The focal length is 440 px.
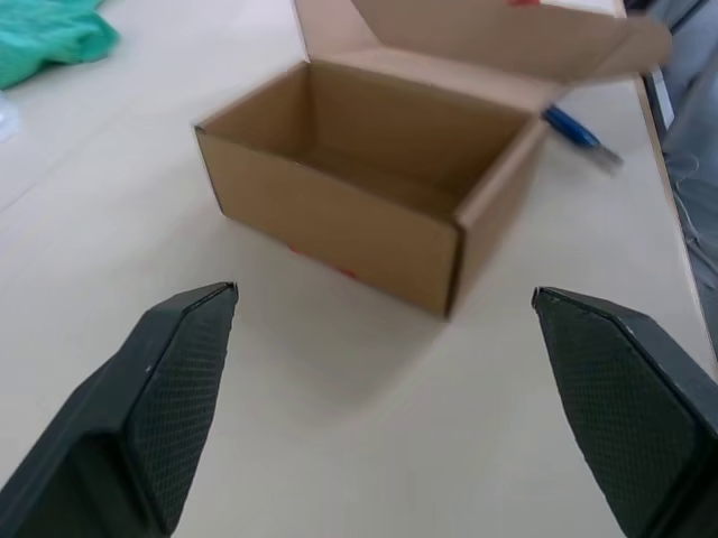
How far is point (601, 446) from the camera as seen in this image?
76mm

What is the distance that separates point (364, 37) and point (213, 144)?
165mm

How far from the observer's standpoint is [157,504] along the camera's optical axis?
63 millimetres

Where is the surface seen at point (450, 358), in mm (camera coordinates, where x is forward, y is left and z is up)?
(191, -40, -38)

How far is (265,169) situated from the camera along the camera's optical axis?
20.6cm

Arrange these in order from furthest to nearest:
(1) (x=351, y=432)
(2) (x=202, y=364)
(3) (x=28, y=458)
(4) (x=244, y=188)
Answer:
(4) (x=244, y=188) → (1) (x=351, y=432) → (2) (x=202, y=364) → (3) (x=28, y=458)

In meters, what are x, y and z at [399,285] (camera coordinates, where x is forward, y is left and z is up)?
(0.207, -0.020, -0.007)

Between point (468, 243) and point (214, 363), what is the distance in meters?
0.121

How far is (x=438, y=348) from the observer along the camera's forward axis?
0.194m

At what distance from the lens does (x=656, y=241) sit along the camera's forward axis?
0.236 m

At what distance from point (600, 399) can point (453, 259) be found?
0.346 ft

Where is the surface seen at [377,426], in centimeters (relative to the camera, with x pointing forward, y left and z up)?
(17.2, -0.8, -6.1)

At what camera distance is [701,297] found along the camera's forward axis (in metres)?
0.211

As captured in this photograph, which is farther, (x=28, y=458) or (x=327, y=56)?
(x=327, y=56)

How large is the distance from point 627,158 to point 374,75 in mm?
175

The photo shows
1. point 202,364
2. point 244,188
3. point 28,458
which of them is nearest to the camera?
point 28,458

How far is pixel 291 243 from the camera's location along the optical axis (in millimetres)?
238

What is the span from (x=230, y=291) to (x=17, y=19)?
52.4 cm

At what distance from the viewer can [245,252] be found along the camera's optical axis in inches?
9.52

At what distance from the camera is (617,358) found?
7.0 centimetres

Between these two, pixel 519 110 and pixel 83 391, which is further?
pixel 519 110

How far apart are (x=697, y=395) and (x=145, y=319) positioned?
85mm

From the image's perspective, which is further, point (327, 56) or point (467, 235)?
point (327, 56)
